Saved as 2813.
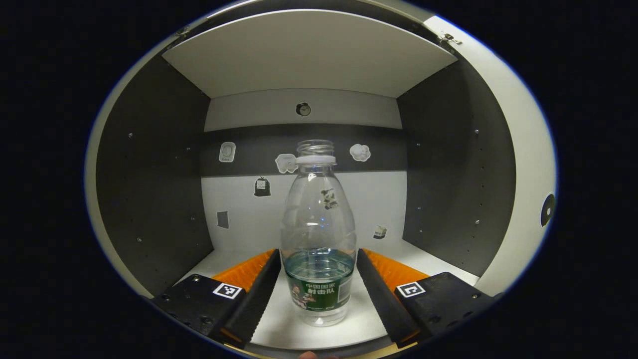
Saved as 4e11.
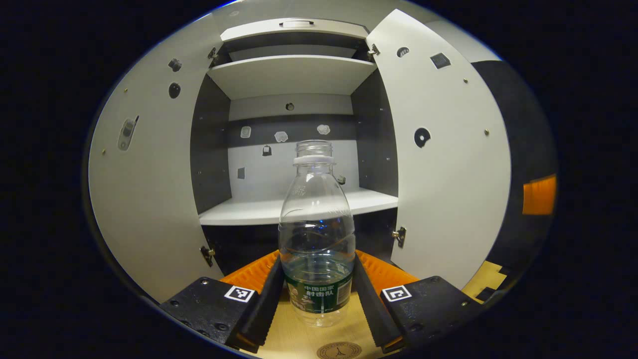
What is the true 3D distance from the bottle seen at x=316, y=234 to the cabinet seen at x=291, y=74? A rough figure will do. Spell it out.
fifty-one centimetres
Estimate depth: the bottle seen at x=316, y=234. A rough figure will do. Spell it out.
ten centimetres
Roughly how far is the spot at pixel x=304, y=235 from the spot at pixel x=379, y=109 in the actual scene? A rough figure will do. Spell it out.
forty-five centimetres
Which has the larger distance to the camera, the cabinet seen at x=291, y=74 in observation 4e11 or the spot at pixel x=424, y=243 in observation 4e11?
the cabinet seen at x=291, y=74 in observation 4e11
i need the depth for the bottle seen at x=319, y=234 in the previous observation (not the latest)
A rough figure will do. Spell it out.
eleven centimetres
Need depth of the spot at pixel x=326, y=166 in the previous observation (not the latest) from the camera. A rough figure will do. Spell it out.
twelve centimetres
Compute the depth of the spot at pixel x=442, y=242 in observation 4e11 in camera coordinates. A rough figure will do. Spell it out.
twenty centimetres
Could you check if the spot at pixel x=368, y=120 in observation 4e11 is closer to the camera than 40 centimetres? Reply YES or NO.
NO
